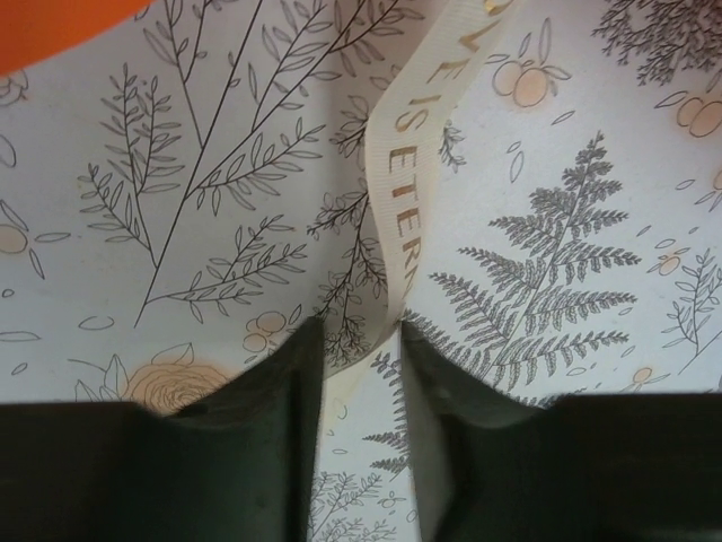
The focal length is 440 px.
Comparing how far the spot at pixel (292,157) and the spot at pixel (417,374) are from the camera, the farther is the spot at pixel (292,157).
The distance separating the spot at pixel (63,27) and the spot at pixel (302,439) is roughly 0.105 m.
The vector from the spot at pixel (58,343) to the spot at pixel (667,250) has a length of 0.210 m.
